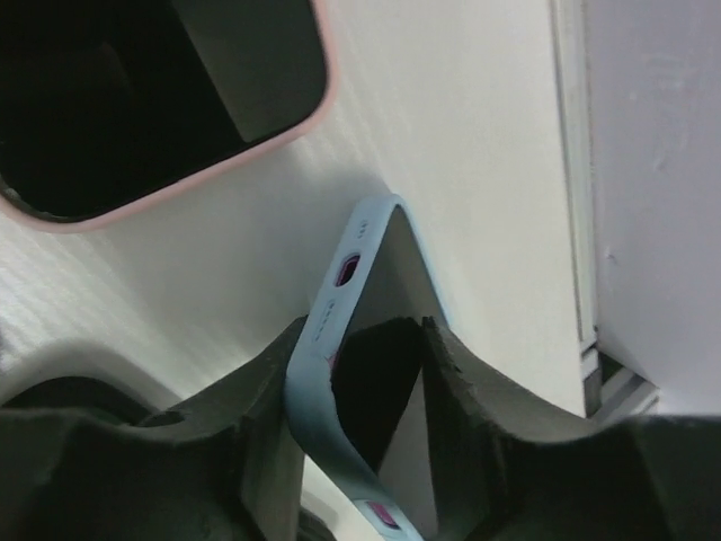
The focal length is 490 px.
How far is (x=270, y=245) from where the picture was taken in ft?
0.440

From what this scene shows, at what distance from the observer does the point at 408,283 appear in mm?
140

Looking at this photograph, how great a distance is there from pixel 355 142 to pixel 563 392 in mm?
211

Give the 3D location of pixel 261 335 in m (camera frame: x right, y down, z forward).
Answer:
(-0.029, 0.019, 0.145)

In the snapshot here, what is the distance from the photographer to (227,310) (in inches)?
5.34

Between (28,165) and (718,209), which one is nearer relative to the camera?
(28,165)

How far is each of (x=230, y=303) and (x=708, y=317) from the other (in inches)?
10.55

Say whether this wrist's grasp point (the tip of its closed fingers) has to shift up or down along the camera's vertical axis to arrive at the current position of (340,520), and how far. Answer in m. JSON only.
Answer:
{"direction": "down", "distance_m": 0.090}

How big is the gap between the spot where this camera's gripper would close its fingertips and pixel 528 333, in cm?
11.0

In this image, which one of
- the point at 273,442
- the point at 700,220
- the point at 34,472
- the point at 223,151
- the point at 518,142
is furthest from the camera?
the point at 700,220

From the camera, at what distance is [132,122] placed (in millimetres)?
96

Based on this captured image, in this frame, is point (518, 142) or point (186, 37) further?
point (518, 142)

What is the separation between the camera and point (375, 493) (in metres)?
0.112

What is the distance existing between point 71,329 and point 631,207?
0.887 ft

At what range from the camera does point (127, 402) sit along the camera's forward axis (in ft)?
0.409

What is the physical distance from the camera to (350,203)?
0.465 ft

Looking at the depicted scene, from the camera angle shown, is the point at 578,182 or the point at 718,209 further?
the point at 578,182

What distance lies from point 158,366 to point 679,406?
360 mm

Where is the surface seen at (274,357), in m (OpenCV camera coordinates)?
(-0.019, 0.019, 0.107)

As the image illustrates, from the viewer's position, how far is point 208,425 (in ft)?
0.229

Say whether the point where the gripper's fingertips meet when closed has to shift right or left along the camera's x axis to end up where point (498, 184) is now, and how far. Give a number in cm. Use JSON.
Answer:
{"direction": "right", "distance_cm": 4.8}

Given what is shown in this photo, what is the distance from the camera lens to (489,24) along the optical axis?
5.55 inches

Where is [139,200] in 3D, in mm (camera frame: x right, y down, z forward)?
(-46, -15, 103)

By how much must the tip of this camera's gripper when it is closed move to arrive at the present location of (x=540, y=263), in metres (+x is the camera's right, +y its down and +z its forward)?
(0.075, -0.020, 0.057)

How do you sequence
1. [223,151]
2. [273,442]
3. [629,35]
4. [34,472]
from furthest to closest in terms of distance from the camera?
[629,35], [223,151], [273,442], [34,472]

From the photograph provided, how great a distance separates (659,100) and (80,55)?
0.226m

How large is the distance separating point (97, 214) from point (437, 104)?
9.6cm
